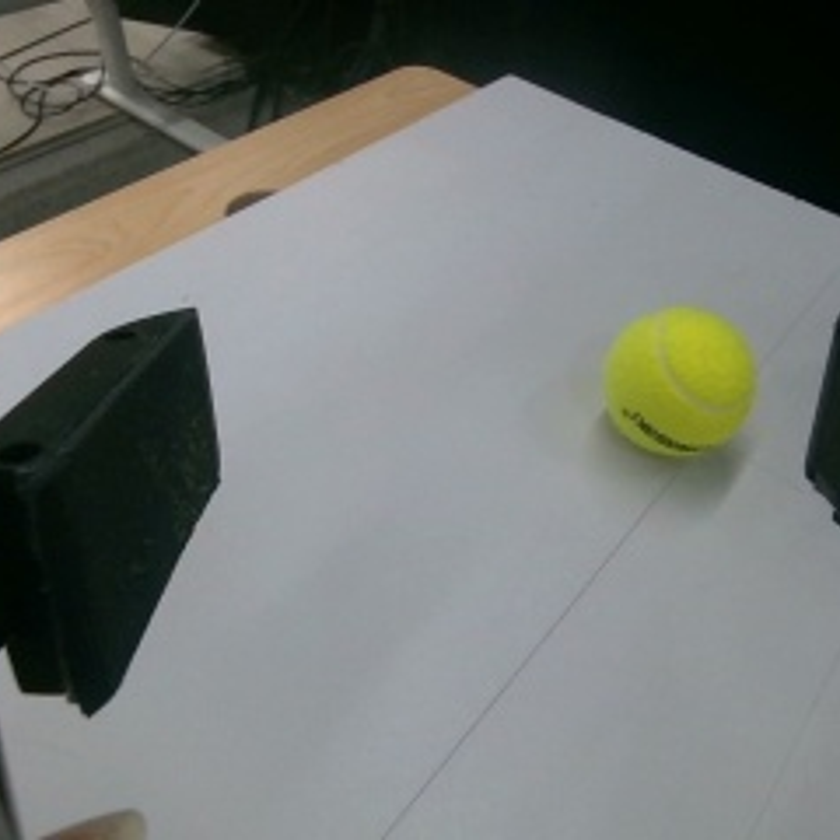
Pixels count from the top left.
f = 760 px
The depth at the tennis ball is 314 millimeters.
For the tennis ball, the width is 61 millimeters.
